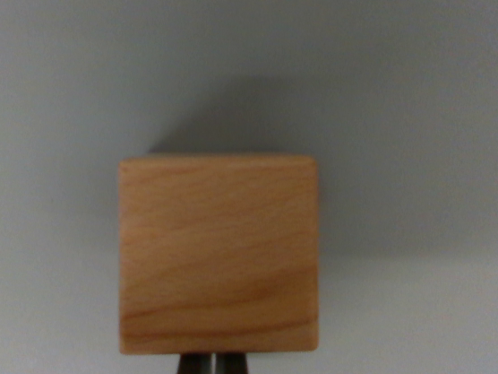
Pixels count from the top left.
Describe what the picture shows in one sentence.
A wooden block with visible grain and slightly rounded corners sits in front of a plain grey surface, with part of a dark gripper at the bottom edge.
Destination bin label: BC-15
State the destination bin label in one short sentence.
The destination bin label is BC-15.
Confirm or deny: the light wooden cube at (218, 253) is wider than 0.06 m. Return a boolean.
False
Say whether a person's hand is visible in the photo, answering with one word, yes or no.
No
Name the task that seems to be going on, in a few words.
Picking up or placing a block
